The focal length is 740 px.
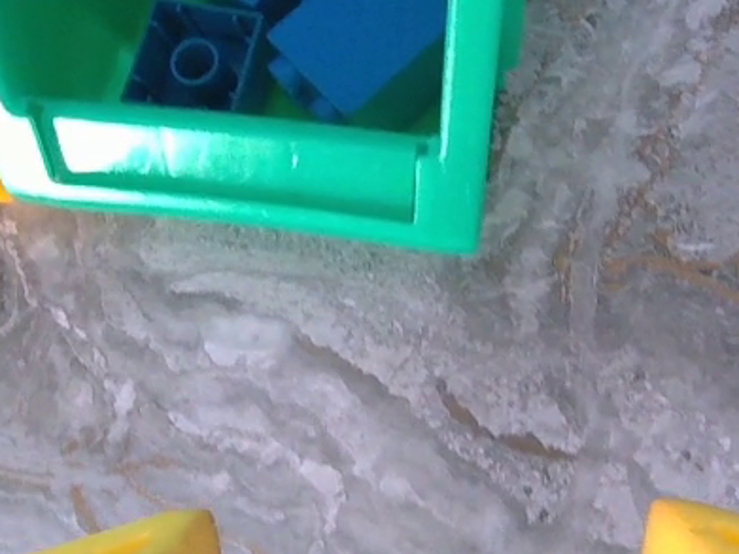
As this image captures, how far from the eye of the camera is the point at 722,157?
193 millimetres

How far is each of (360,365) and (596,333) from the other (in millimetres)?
63

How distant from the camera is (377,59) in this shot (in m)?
0.179

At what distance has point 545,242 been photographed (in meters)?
0.197

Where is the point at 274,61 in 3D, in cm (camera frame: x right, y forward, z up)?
(-2.4, 18.8, 5.5)

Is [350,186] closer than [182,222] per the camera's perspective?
Yes

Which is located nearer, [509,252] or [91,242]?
[509,252]

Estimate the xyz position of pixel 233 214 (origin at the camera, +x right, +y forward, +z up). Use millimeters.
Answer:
(-33, 182, 15)

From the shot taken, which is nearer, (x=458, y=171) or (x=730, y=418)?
(x=458, y=171)

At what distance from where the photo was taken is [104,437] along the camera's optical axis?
210 mm

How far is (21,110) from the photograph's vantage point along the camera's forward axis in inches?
6.93

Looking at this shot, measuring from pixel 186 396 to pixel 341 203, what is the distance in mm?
75

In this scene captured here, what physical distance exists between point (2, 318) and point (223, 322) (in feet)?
0.221

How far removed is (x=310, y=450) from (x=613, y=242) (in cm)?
9.8

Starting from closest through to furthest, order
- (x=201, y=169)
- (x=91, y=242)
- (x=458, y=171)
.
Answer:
1. (x=458, y=171)
2. (x=201, y=169)
3. (x=91, y=242)

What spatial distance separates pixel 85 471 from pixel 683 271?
17.0 cm

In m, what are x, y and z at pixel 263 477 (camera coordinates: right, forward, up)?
(-0.028, 0.199, -0.053)

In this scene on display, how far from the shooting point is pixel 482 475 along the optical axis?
0.189 metres

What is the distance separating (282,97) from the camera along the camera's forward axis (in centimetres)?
20.9

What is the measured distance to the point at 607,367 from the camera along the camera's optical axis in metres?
0.188

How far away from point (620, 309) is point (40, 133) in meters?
0.150

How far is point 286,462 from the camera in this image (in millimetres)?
199

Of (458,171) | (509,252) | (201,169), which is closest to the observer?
(458,171)
